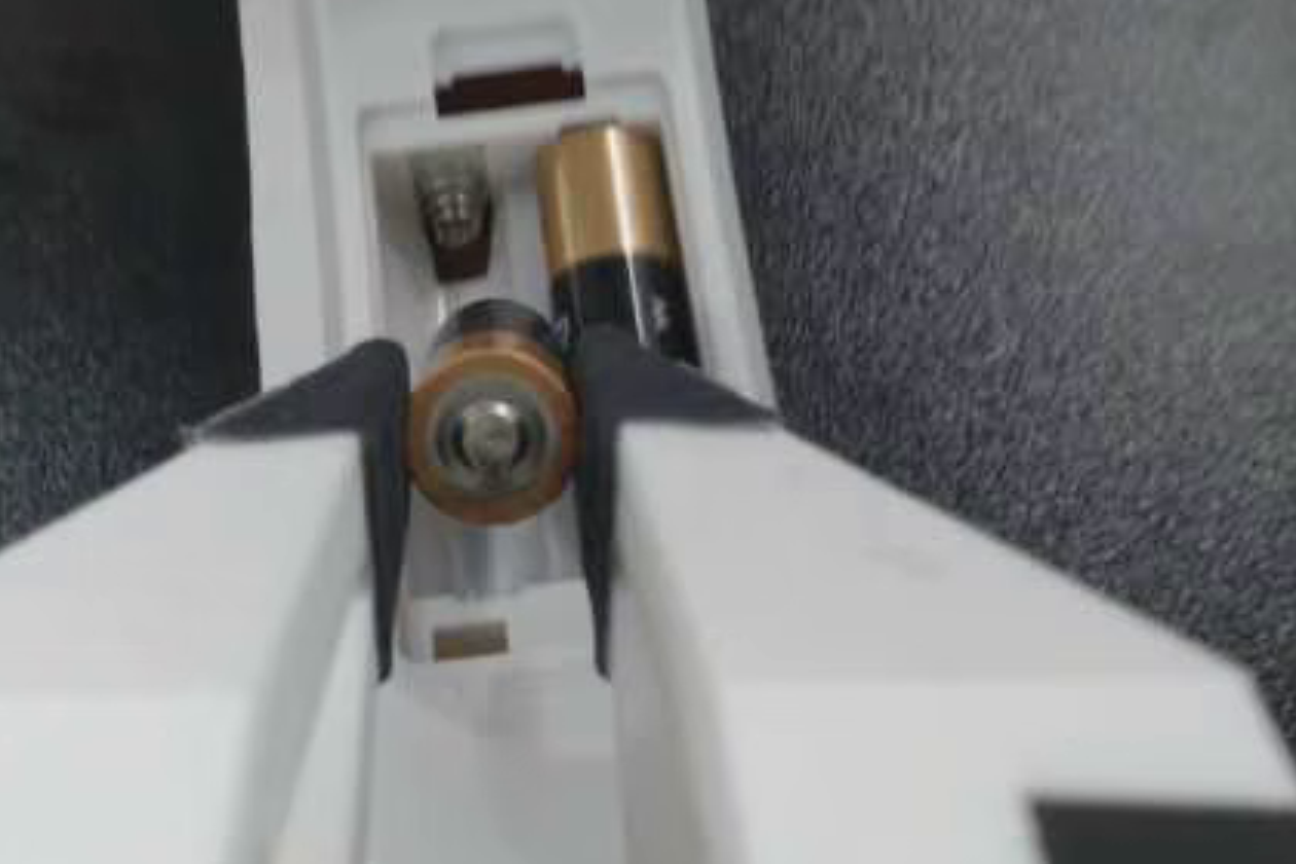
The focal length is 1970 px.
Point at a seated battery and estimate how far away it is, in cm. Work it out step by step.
Position in the image: (615, 254)
Edge pixels: (548, 258), (676, 237)
Apparent span = sqrt((676 - 548)^2 + (258 - 237)^2) = 130 px
Real span: about 1.3 cm
Depth = focal length * real span / apparent span = 1970 * 1.3 / 130 = 19.7 cm
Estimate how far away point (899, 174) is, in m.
0.226
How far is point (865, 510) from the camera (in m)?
0.087
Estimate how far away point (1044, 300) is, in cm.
21.7
